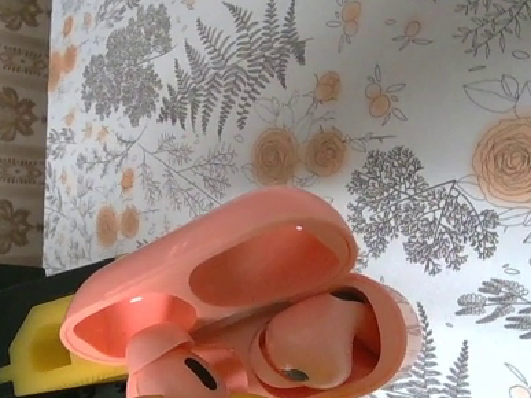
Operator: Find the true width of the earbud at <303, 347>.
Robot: 1.8 centimetres
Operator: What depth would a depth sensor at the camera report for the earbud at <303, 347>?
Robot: 8.8 centimetres
